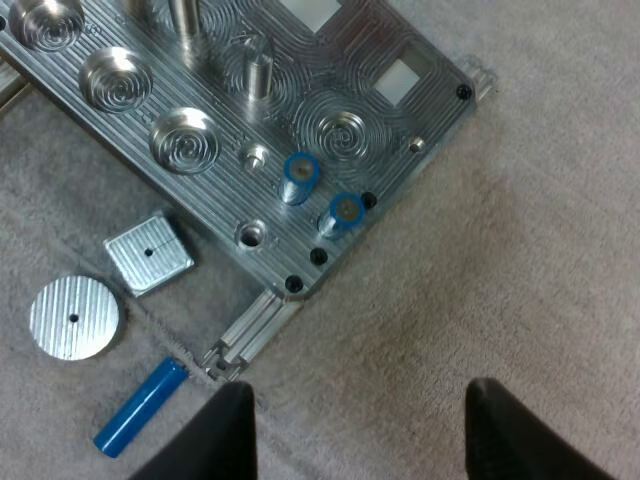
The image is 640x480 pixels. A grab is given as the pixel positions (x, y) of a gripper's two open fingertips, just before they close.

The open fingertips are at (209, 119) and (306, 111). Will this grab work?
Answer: No

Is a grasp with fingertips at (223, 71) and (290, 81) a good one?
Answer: Yes

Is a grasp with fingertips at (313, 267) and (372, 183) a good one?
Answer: Yes

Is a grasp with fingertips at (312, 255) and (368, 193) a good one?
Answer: Yes

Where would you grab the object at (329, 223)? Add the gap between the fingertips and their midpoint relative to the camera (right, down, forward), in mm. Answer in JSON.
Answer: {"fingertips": [[310, 253], [363, 188]], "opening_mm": 49, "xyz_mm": [5, -17, 343]}

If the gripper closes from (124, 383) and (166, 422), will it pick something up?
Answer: Yes

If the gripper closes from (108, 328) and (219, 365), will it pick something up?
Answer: No

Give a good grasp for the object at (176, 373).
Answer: [[118, 384], [168, 426]]

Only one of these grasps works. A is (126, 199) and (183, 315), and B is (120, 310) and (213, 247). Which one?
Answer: A

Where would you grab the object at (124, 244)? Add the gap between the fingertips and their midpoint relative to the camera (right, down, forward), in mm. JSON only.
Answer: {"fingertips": [[118, 207], [189, 307]], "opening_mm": 78, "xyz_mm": [-110, 5, 387]}

